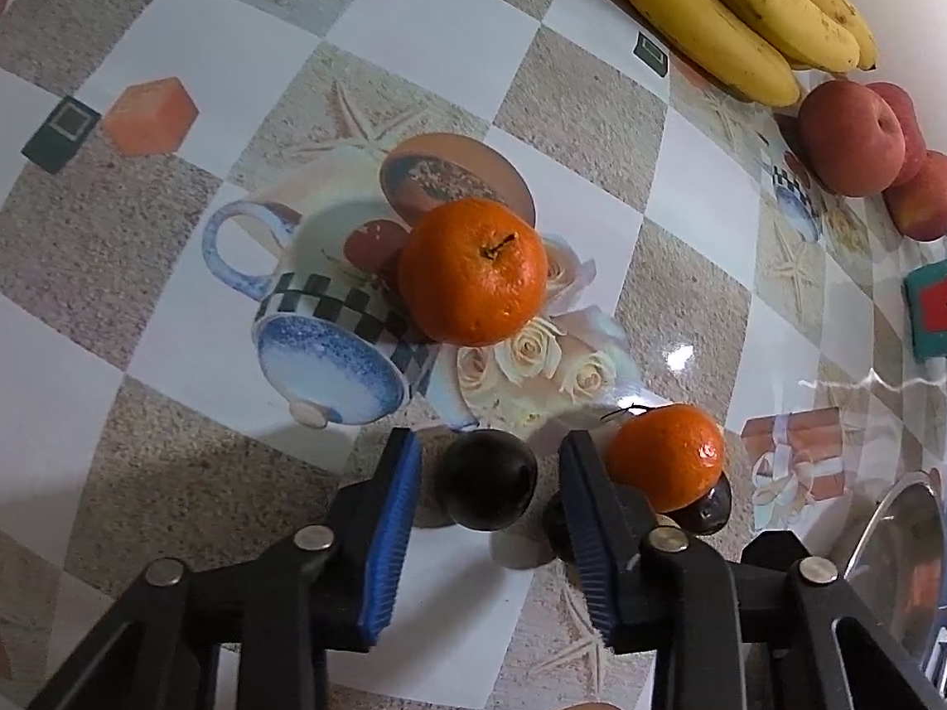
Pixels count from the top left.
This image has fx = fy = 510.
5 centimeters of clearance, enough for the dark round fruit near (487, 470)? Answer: Yes.
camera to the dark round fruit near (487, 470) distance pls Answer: 12.2 centimeters.
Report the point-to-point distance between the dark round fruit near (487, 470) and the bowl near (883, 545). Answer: 30.9 centimeters.
